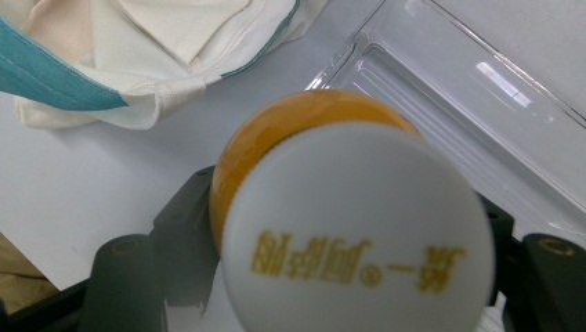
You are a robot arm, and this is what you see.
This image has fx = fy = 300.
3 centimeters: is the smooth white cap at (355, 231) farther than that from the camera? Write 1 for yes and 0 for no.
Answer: 1
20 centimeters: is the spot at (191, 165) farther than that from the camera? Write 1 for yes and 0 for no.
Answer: 1
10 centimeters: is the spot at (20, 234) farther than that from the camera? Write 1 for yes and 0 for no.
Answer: 1
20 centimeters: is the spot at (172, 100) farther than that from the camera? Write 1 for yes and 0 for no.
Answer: 0
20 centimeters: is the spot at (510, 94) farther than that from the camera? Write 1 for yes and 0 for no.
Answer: 1
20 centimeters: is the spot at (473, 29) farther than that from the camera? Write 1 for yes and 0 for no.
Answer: 1
